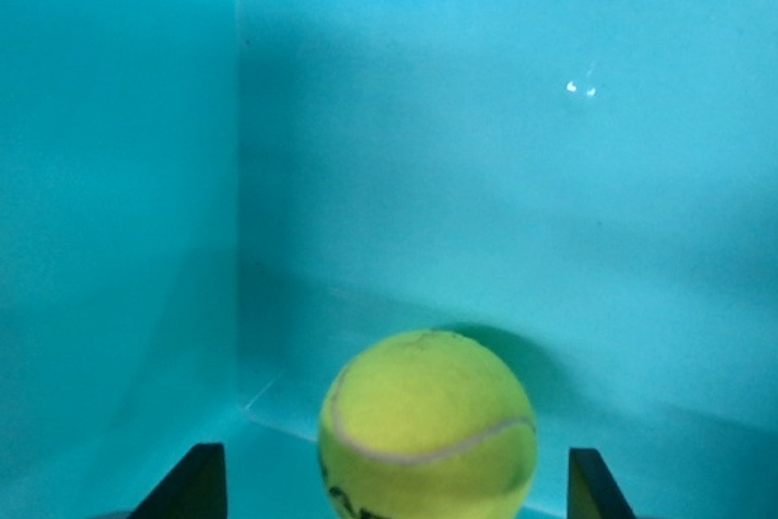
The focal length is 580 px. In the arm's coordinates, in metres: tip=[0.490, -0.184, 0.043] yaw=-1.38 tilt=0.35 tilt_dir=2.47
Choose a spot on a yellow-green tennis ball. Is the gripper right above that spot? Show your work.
Yellow-green tennis ball: pixel (428, 430)
Going straight down, the gripper lands at: (401, 460)
Offset right in the image ≈ 0.009 m
Offset up in the image ≈ 0.014 m
Image right, in the arm's axes = (cos(yaw), sin(yaw)) = (cos(-1.38), sin(-1.38)) = (0.190, -0.982)
Image up, in the arm's axes = (-sin(yaw), cos(yaw)) = (0.982, 0.190)
Move = offset right × image right + offset up × image up = 0.009 × (0.190, -0.982) + 0.014 × (0.982, 0.190) = (0.015, -0.006) m
New position = tip + move = (0.490, -0.184) + (0.015, -0.006) = (0.505, -0.190) m
Length of the move = √(0.015² + (-0.006)²) = 0.016 m
Lined up (within 0.02 m)? 0.016 < 0.02, so yes
